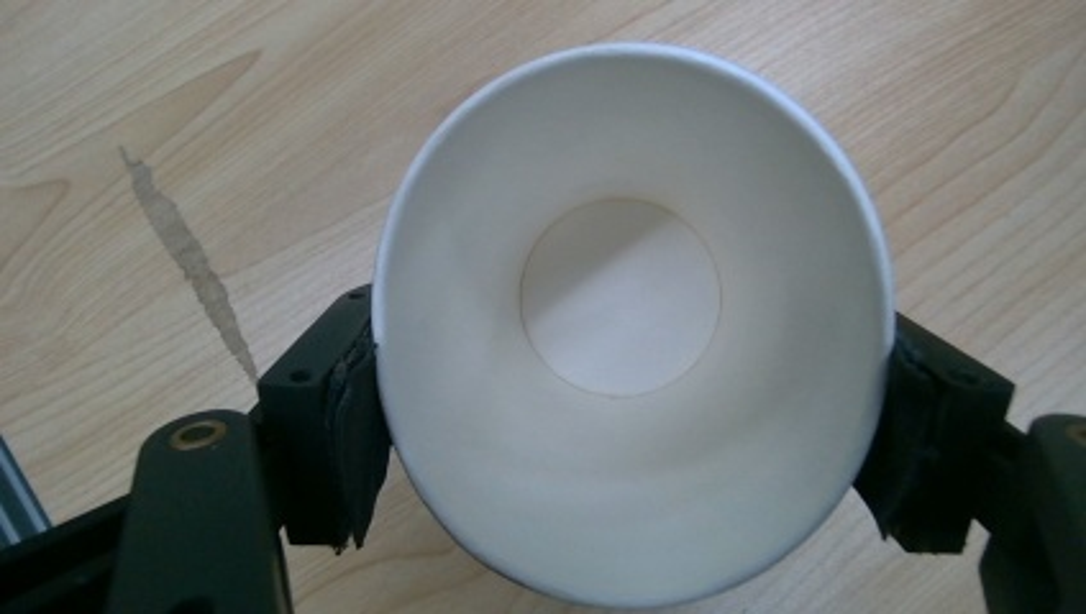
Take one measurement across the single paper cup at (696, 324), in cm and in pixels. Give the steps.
True span ~ 7.5 cm
Edge pixels: (375, 324), (890, 324)
Span in pixels = 890 - 375 = 515 px
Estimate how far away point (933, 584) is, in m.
0.153
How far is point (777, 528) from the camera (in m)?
0.081
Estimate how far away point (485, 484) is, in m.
0.088
